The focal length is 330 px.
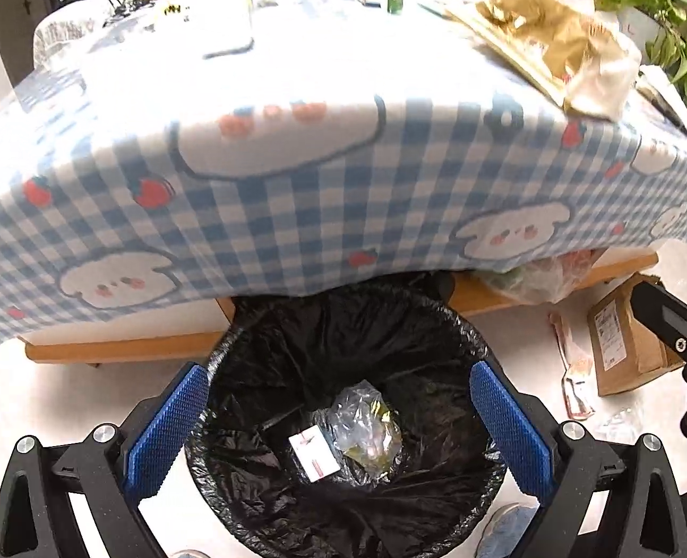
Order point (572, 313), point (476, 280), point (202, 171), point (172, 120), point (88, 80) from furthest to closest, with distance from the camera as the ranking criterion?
point (572, 313) > point (476, 280) > point (88, 80) > point (202, 171) > point (172, 120)

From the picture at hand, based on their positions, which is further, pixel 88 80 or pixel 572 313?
pixel 572 313

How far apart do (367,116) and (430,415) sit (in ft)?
1.136

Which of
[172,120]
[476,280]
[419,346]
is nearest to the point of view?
[172,120]

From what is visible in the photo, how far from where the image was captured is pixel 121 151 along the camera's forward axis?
12.8cm

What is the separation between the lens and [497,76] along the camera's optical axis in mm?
174

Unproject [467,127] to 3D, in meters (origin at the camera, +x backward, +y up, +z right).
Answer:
(-0.158, 0.084, 0.069)

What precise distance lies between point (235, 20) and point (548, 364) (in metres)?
0.738

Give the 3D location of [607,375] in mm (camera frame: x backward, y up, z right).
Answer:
(-487, -200, 545)

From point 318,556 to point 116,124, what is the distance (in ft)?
1.117

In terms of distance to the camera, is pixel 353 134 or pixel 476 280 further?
pixel 476 280

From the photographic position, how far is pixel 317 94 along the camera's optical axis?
13.8cm

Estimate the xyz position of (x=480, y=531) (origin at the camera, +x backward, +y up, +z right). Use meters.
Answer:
(-0.388, -0.423, 0.232)

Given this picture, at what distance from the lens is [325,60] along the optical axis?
0.165 metres

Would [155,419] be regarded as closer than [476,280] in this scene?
Yes

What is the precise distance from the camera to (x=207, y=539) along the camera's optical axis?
1.232 feet

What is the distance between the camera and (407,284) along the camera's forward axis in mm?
321

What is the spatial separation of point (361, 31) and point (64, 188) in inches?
9.49

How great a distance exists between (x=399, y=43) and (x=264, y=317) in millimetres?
263

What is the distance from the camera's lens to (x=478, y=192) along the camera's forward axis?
20.7 cm

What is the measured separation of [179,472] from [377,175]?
546 millimetres

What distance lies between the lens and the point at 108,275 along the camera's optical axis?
20.3cm

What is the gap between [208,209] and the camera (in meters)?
0.176
